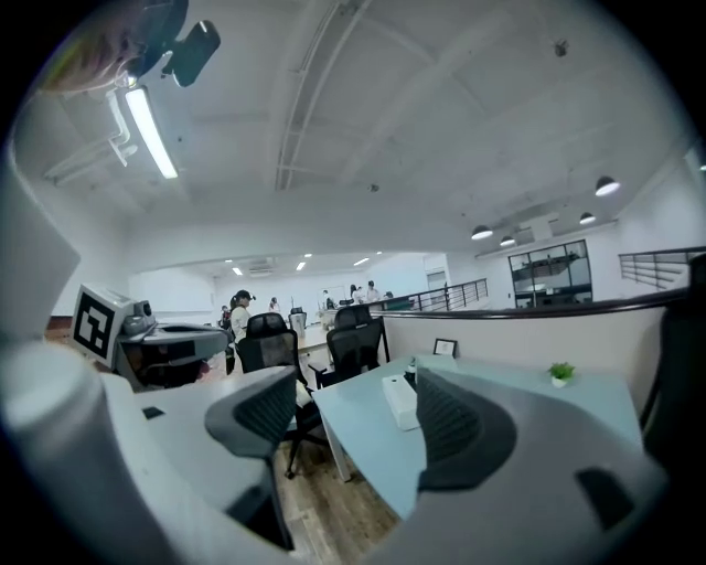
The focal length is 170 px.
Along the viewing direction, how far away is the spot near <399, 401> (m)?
0.51m
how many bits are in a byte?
eight bits
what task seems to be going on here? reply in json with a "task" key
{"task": "unclear, the gripper is open over an office desk and isn't holding anything"}
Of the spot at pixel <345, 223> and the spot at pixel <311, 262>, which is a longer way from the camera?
The spot at pixel <311, 262>
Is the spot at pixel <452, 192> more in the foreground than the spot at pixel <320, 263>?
Yep
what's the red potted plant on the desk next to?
the little potted plant is actually green, and it sits on the pale blue desk near the low partition wall.
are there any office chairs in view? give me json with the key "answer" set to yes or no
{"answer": "yes"}
